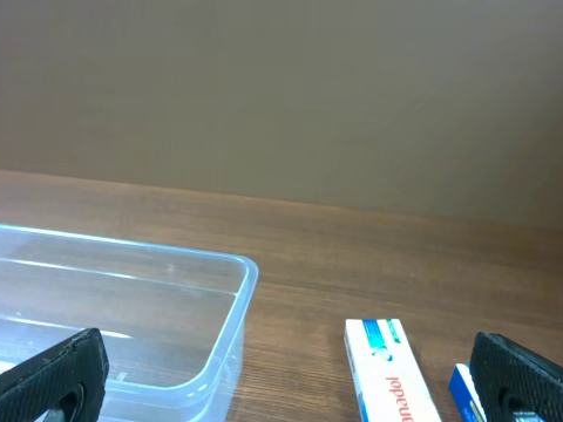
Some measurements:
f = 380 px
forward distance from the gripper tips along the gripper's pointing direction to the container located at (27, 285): 0.197 meters
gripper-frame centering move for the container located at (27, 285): left 0.237 meters; down 0.125 meters
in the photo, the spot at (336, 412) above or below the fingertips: below
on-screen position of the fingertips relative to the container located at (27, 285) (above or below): below
